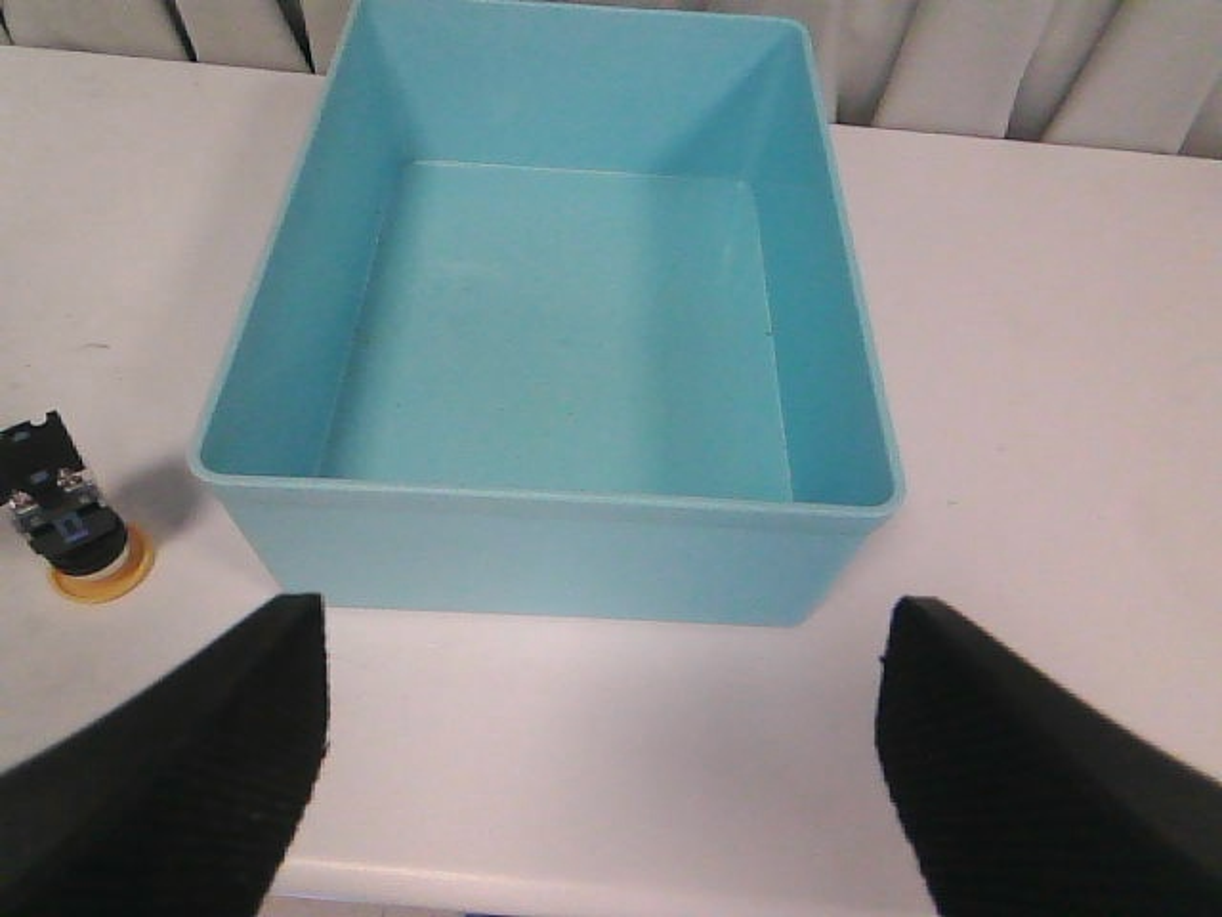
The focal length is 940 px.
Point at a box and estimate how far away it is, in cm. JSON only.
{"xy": [548, 367], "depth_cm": 47.5}
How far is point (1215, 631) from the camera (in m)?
0.413
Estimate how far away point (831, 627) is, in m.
0.402
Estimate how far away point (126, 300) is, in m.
0.485
